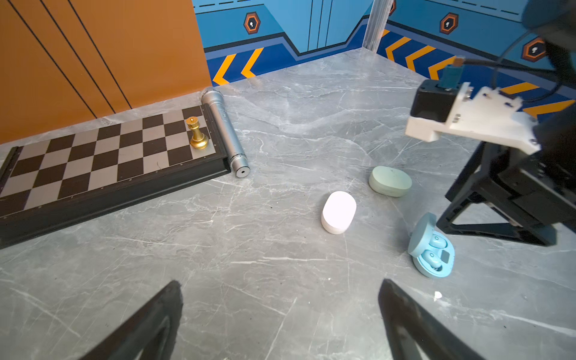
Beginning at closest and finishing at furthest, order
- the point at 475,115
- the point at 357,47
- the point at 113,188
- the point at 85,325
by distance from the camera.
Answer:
the point at 475,115
the point at 85,325
the point at 113,188
the point at 357,47

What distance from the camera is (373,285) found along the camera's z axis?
246 mm

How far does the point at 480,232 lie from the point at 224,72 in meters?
0.591

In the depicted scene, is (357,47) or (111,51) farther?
(357,47)

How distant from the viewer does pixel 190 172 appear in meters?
0.320

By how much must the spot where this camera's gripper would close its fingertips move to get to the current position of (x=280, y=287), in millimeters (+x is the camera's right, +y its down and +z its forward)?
(0, 75, 149)

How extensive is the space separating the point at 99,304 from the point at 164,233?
9.3 cm

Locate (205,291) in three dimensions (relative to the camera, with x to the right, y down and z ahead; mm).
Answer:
(-89, 128, 240)

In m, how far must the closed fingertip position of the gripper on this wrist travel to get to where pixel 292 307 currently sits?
0.164

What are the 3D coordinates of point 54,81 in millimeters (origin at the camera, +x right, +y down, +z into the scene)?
(-441, -173, 393)

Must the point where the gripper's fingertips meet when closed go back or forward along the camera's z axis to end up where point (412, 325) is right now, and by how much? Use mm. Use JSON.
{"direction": "back", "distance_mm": 20}

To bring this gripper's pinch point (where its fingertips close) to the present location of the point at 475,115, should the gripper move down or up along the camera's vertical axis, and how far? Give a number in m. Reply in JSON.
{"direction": "up", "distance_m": 0.099}

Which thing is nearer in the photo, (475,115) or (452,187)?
(475,115)

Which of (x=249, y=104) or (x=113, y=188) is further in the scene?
(x=249, y=104)

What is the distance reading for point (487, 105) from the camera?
0.169m

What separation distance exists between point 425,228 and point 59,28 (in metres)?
0.652

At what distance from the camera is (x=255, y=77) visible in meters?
0.568

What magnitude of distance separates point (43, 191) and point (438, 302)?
53.0 cm

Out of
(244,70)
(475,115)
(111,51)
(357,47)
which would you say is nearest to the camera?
(475,115)

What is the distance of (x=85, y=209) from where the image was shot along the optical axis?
0.282 meters

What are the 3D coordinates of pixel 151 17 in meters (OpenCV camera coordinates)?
(-0.262, -0.301, 0.409)

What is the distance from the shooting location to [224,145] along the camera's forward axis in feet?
1.164

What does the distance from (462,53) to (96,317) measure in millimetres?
891

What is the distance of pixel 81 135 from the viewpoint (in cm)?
35.1

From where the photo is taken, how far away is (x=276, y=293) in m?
0.239

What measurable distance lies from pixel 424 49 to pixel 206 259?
79.2 cm

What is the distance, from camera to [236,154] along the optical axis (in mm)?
338
